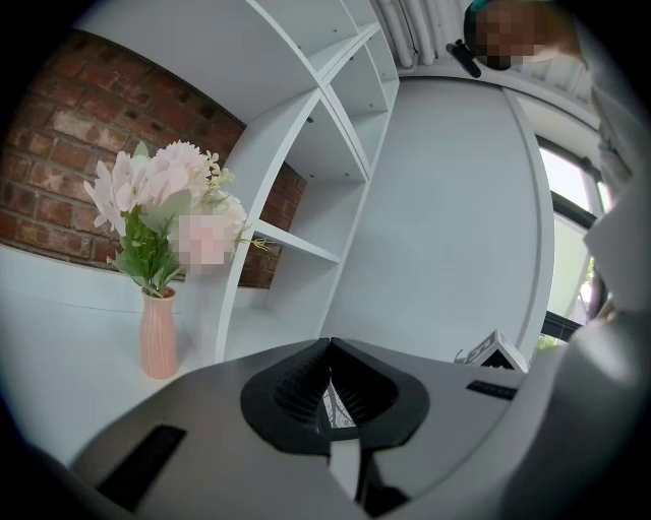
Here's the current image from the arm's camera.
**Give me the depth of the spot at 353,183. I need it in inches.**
16.8 inches.

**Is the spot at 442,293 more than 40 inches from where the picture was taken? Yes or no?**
No.

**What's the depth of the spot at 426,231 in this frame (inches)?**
24.1 inches.

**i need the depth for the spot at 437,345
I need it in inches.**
20.0 inches.

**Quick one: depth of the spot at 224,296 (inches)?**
6.6 inches.

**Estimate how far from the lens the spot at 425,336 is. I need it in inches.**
21.4 inches.

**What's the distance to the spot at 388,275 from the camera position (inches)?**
26.3 inches.

